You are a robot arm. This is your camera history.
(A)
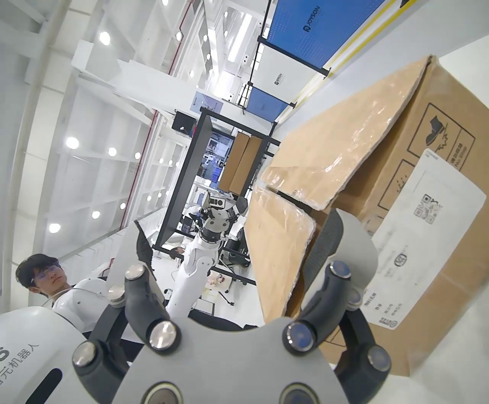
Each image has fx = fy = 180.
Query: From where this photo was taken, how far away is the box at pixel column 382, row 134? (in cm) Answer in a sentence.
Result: The distance from the camera to the box at pixel column 382, row 134 is 12.1 cm.
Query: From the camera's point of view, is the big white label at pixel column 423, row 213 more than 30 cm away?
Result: No
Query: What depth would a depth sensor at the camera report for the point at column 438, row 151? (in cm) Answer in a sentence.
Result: The point at column 438, row 151 appears at a camera distance of 12.3 cm.
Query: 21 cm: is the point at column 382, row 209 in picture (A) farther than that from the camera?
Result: No
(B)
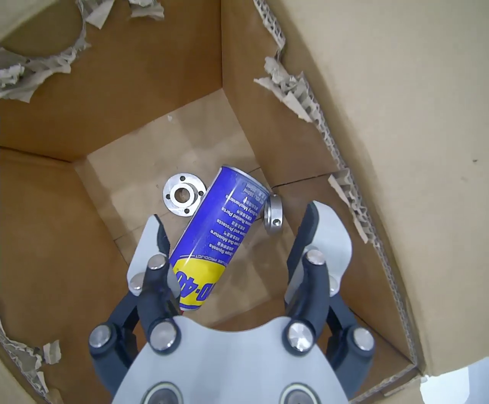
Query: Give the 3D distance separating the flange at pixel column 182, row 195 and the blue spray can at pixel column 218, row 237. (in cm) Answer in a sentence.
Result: The real-world distance between the flange at pixel column 182, row 195 and the blue spray can at pixel column 218, row 237 is approximately 8.5 cm.
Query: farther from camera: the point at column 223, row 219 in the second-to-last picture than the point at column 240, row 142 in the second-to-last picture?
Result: No
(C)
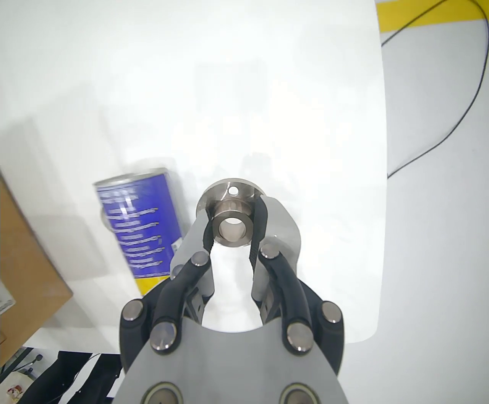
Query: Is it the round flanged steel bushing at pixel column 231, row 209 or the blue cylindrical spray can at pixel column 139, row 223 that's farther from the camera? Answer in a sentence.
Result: Measured from the camera, the farther of the round flanged steel bushing at pixel column 231, row 209 and the blue cylindrical spray can at pixel column 139, row 223 is the blue cylindrical spray can.
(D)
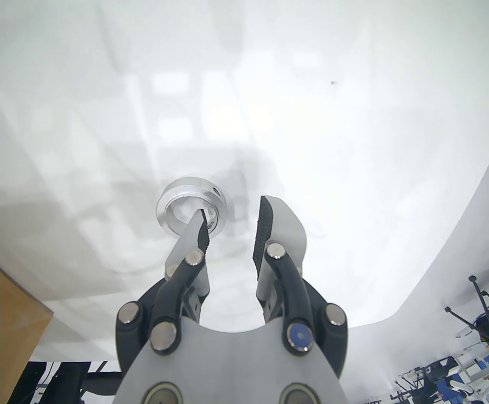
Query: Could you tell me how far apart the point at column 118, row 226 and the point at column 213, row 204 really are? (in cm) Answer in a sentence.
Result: From the point at column 118, row 226 to the point at column 213, row 204 it is 8.2 cm.
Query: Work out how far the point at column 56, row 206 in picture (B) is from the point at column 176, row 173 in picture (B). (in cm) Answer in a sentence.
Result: The point at column 56, row 206 in picture (B) and the point at column 176, row 173 in picture (B) sit about 13.0 cm from each other.
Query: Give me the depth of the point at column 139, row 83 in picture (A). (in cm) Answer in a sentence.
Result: The point at column 139, row 83 in picture (A) sits 358.6 cm from the camera.
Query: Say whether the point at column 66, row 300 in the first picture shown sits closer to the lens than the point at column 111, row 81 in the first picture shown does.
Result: Yes
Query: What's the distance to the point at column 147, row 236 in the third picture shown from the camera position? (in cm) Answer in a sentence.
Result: The point at column 147, row 236 in the third picture shown is at a depth of 16.9 cm.
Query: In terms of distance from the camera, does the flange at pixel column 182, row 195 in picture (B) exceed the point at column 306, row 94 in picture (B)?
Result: Yes
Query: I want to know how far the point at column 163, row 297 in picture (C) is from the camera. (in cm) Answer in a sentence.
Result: The depth of the point at column 163, row 297 in picture (C) is 6.7 cm.
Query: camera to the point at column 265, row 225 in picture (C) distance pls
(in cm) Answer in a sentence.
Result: Along the camera's viewing axis, the point at column 265, row 225 in picture (C) is 9.4 cm out.
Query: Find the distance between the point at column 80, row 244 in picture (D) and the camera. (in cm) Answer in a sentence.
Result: From the lens, the point at column 80, row 244 in picture (D) is about 15.3 cm away.
